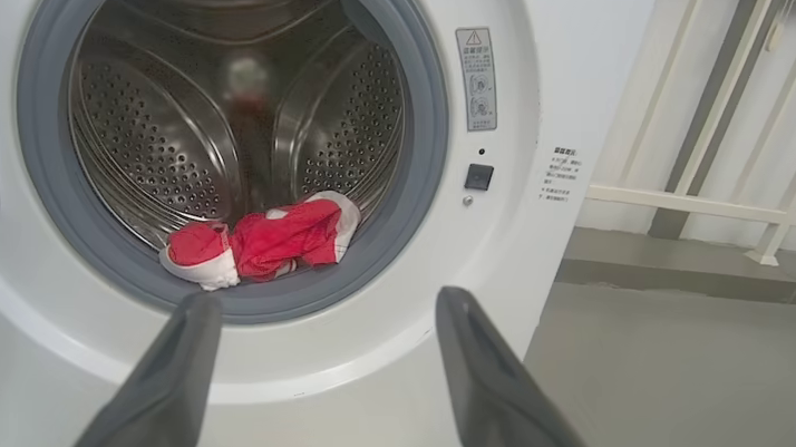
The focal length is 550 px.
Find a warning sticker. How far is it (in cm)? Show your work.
Position in the image: (472, 37)
Edges: (472, 28), (484, 130)
Size in pixels = √((484 - 472)² + (130 - 28)²) = 103 px
Real size ≈ 7.9 cm
Depth = focal length × real size / size in pixels = 550 × 7.9 / 103 = 42.2 cm
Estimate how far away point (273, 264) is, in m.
0.525
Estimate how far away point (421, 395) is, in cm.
54.0
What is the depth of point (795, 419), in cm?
102.7
